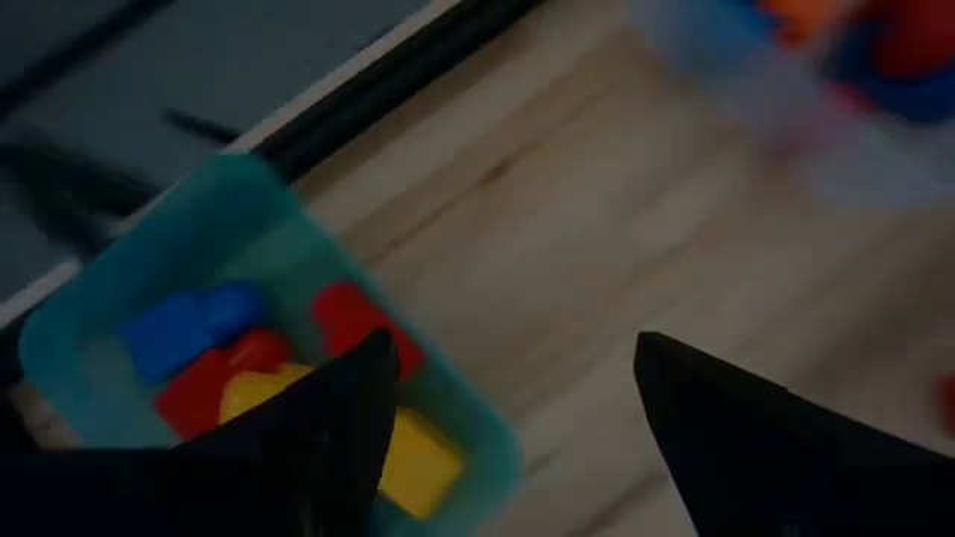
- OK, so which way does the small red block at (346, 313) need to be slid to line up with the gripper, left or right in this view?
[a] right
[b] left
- a
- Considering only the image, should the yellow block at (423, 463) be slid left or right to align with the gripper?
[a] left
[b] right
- b
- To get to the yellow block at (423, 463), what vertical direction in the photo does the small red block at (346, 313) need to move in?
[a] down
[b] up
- a
